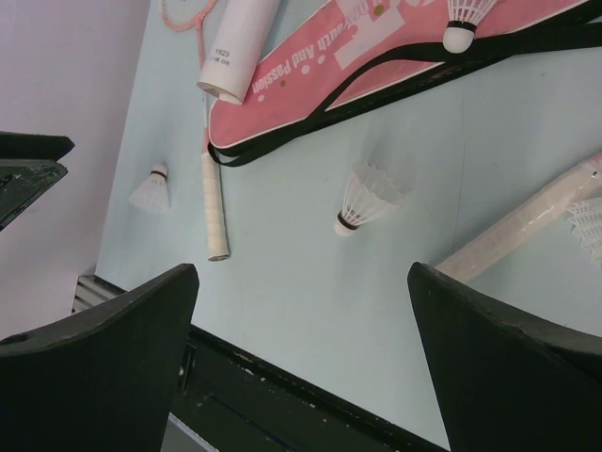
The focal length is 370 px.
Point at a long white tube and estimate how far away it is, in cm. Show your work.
Location: (581, 181)
Edges: (517, 208), (535, 233)
Apparent size = √((535 - 517)² + (233 - 208)²) = 31 px
True size ≈ 2.4 cm
Depth = focal length × true size / apparent size = 370 × 2.4 / 31 = 28.6 cm
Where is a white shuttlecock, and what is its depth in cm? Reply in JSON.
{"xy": [372, 197], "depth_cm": 34.3}
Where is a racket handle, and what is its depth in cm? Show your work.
Location: (218, 250)
Edges: (211, 158), (219, 260)
Apparent size = √((219 - 211)² + (260 - 158)²) = 102 px
True size ≈ 15.3 cm
Depth = focal length × true size / apparent size = 370 × 15.3 / 102 = 55.5 cm
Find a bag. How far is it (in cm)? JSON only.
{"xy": [362, 56], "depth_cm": 41.0}
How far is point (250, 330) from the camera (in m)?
0.483
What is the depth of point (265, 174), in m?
0.497
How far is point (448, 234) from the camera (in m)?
0.348
